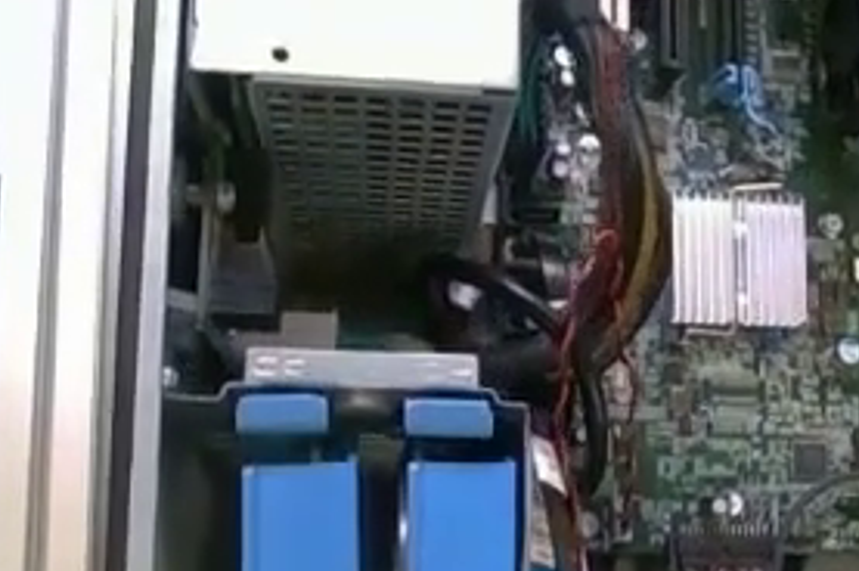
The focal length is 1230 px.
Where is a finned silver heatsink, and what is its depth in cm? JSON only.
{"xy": [739, 243], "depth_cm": 39.1}
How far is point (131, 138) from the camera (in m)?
0.219
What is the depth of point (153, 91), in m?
0.221
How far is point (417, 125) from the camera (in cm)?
25.3
